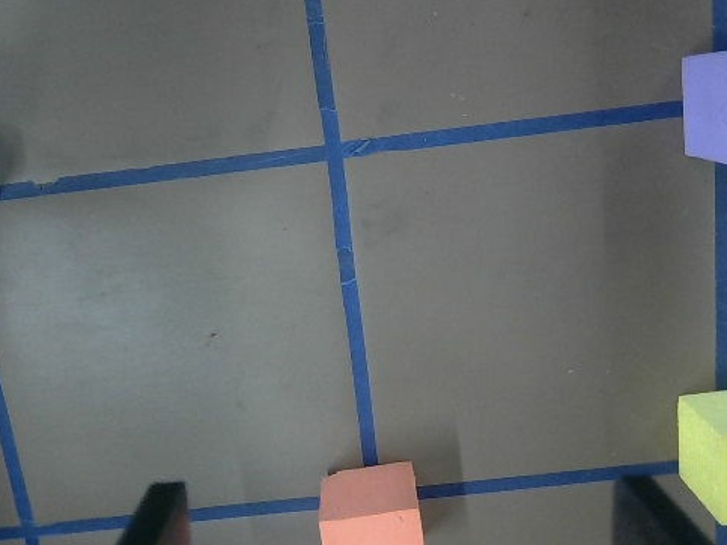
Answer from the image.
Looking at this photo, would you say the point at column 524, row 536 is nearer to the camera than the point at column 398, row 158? no
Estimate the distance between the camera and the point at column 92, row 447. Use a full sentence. The z-distance from the camera to the point at column 92, row 447 is 0.483 m.
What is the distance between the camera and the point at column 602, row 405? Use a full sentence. Relative to the camera, the point at column 602, row 405 sits at a depth of 0.478 m.
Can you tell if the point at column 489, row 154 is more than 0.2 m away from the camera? yes
